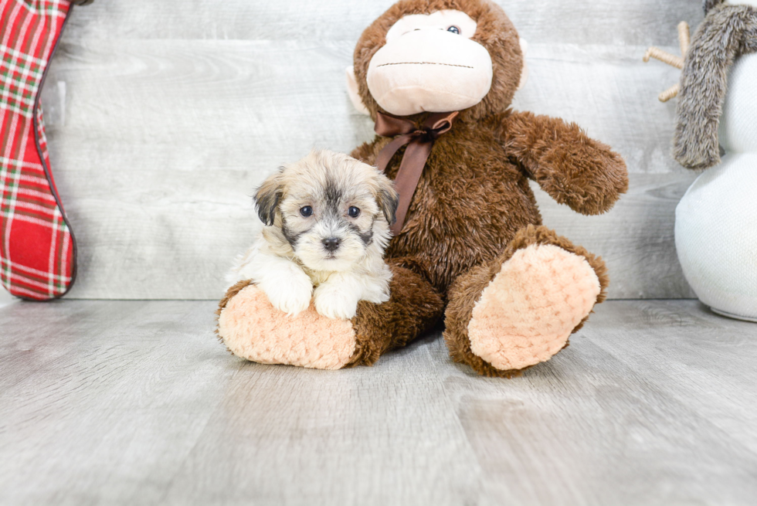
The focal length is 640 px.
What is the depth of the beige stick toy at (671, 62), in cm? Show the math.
Endpoints: (681, 21), (663, 102)
Physical span ≈ 8.8 cm
Span in pixels = √((681 - 663)² + (102 - 21)²) = 83 px
Distance from the camera = focal length · physical span / span in pixels = 640 · 8.8 / 83 = 67.9 cm
